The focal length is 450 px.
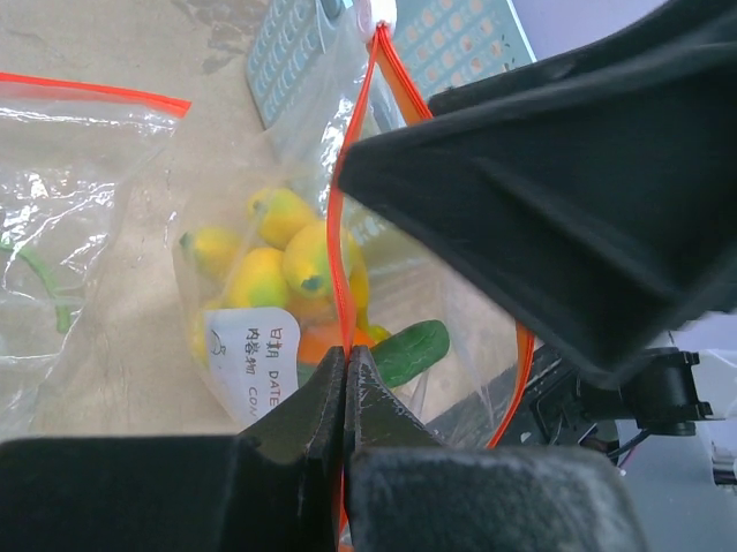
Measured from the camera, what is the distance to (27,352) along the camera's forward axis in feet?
0.885

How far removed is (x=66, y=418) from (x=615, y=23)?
834 mm

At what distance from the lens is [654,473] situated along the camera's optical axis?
60.0cm

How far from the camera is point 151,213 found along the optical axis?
0.332 meters

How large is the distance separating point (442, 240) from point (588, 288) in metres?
0.034

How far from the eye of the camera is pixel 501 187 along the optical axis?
0.312ft

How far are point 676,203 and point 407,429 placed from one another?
0.066m

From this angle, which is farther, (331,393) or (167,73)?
(167,73)

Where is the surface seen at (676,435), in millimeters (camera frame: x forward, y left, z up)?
(444, -312, -161)

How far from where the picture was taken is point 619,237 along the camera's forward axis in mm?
89

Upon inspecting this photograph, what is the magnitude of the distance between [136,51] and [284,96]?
127mm

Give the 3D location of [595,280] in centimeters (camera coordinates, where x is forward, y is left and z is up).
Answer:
(9.4, -4.8, -0.1)

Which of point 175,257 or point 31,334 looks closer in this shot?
point 31,334

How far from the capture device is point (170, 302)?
322mm

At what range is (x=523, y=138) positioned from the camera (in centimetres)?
9.0

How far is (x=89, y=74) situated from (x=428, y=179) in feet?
1.134

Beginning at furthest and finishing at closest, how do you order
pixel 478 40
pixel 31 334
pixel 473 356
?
pixel 473 356, pixel 478 40, pixel 31 334

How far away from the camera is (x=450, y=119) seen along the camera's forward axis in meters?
0.095

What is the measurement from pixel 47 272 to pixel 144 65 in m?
0.184

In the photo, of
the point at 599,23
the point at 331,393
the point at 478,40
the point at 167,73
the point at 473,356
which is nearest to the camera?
the point at 331,393

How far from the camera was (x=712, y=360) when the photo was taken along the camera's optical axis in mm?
424

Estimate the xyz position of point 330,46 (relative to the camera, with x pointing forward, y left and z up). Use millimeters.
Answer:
(274, 23, 140)

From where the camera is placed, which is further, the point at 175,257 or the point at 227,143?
the point at 227,143
